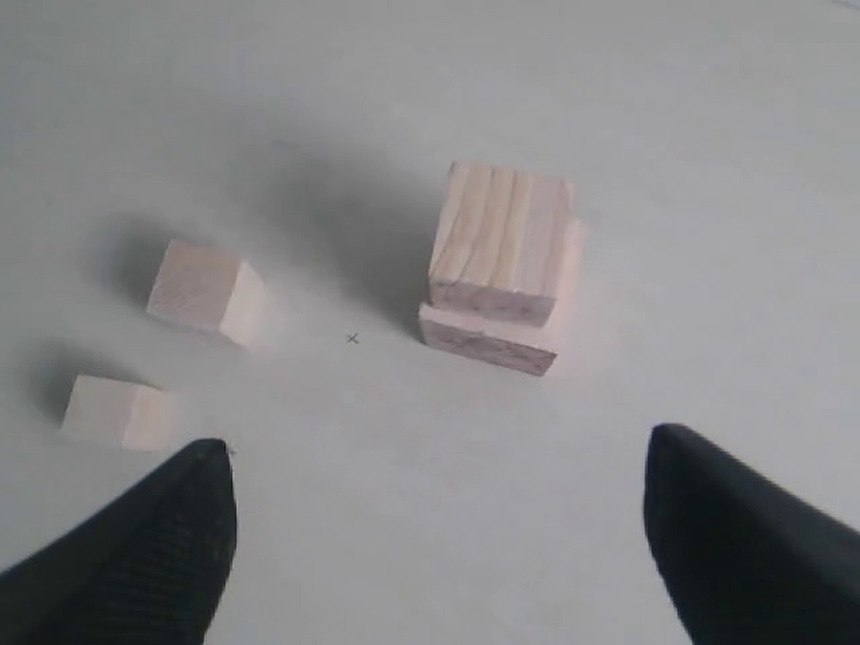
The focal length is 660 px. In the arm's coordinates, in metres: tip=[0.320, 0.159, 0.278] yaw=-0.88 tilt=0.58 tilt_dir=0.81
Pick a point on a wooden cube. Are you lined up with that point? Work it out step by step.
Wooden cube: at (505, 218)
Spot straight below the gripper: (458, 456)
Error right in the picture ≈ 0.024 m
Error up in the picture ≈ 0.110 m
Picture right, in the arm's axes = (cos(yaw), sin(yaw)) = (cos(-0.88), sin(-0.88)) = (0.637, -0.771)
Picture up, in the arm's axes = (-sin(yaw), cos(yaw)) = (0.771, 0.637)
Move = error right × picture right + error up × picture up = 0.024 × (0.637, -0.771) + 0.110 × (0.771, 0.637) = (0.100, 0.052) m
Goal = tip + move = (0.320, 0.159) + (0.100, 0.052) = (0.420, 0.211) m
Distance to move = √(0.100² + 0.052²) = 0.113 m
Lined up (within 0.02 m)? 0.113 ≥ 0.02, so no
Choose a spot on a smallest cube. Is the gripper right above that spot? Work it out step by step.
Smallest cube: at (112, 413)
Spot straight below the gripper: (458, 456)
Error right in the picture ≈ -0.204 m
Error up in the picture ≈ 0.023 m
Picture right, in the arm's axes = (cos(yaw), sin(yaw)) = (cos(-0.88), sin(-0.88)) = (0.637, -0.771)
Picture up, in the arm's axes = (-sin(yaw), cos(yaw)) = (0.771, 0.637)
Move = error right × picture right + error up × picture up = -0.204 × (0.637, -0.771) + 0.023 × (0.771, 0.637) = (-0.112, 0.172) m
Goal = tip + move = (0.320, 0.159) + (-0.112, 0.172) = (0.208, 0.331) m
Distance to move = √((-0.112)² + 0.172²) = 0.205 m
Lined up (within 0.02 m)? 0.205 ≥ 0.02, so no
